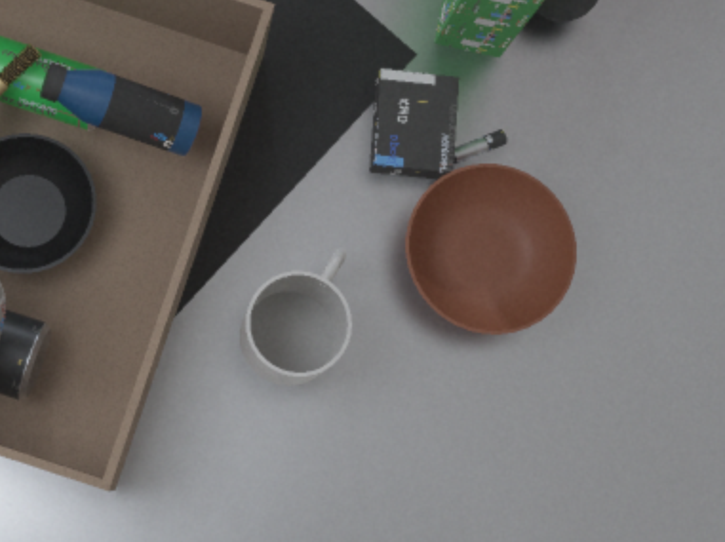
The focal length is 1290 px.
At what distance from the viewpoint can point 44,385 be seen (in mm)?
1059

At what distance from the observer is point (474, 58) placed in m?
1.166

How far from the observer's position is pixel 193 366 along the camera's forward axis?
1.084 metres

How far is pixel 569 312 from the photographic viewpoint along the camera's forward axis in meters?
1.140

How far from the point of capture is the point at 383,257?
3.687ft

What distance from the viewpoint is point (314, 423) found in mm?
1092

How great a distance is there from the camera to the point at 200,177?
1107 mm

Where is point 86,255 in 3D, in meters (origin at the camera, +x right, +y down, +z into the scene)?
(-0.234, -0.013, 1.082)

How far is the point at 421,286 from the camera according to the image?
1.085m

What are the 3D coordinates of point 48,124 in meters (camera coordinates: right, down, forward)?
(-0.270, -0.126, 1.095)

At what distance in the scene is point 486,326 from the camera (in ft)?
3.586

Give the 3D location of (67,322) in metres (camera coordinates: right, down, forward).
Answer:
(-0.247, 0.043, 1.071)
